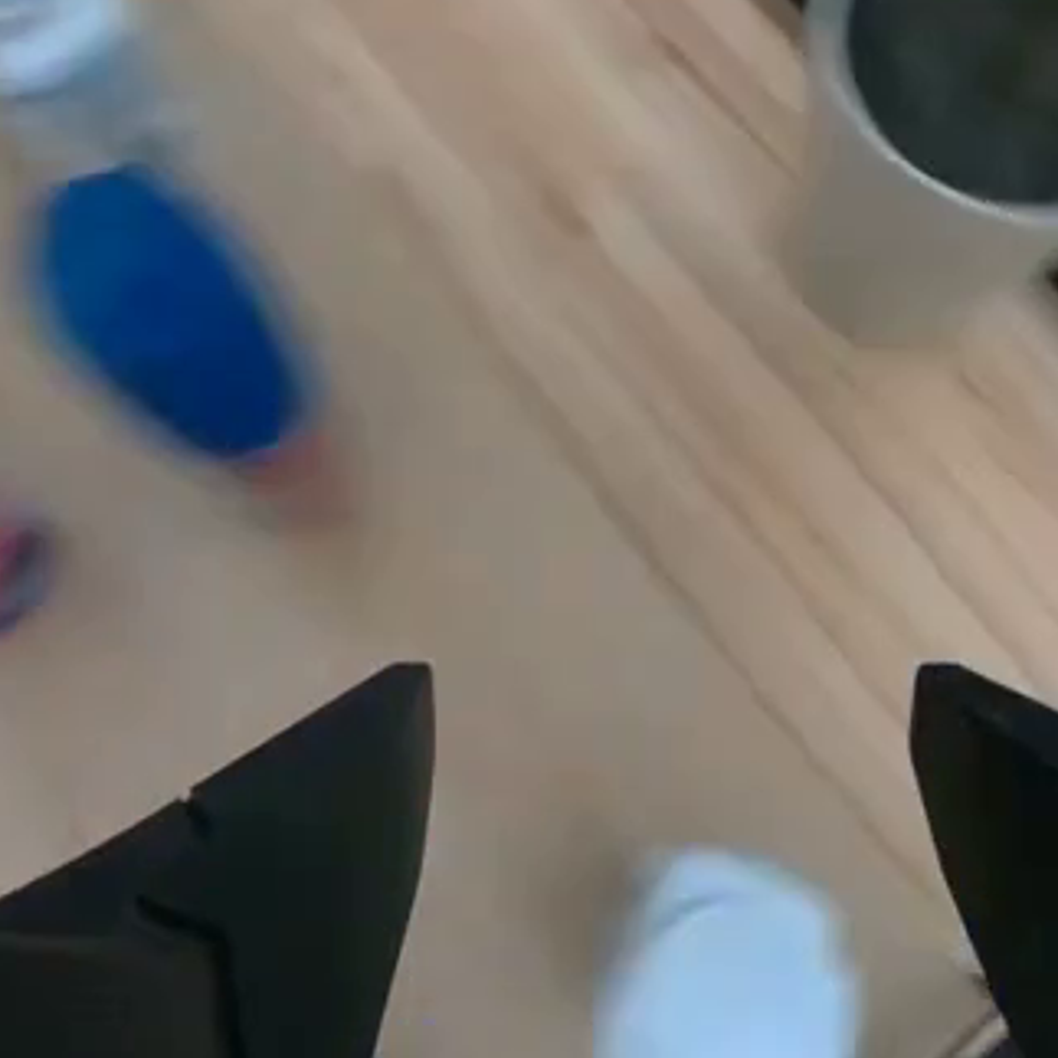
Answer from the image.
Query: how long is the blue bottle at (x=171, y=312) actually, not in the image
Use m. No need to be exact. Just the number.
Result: 0.06
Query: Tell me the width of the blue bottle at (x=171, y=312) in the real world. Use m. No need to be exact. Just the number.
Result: 0.03
